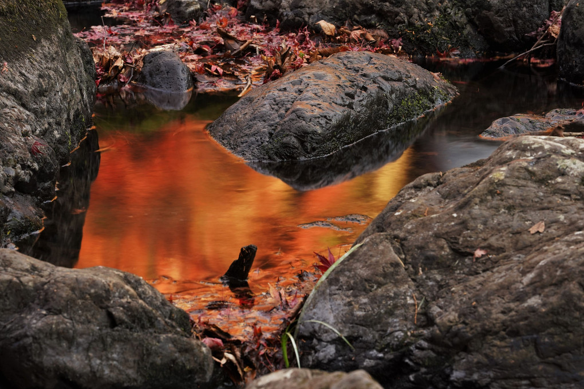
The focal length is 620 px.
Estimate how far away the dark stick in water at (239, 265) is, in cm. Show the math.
Endpoints: (256, 246), (229, 284)
Actual size ≈ 32.0 cm
Size in the image = sqrt((256 - 229)^2 + (284 - 246)^2) = 47 px
Distance from the camera = focal length * actual size / size in the image = 620 * 32.0 / 47 = 422.1 cm
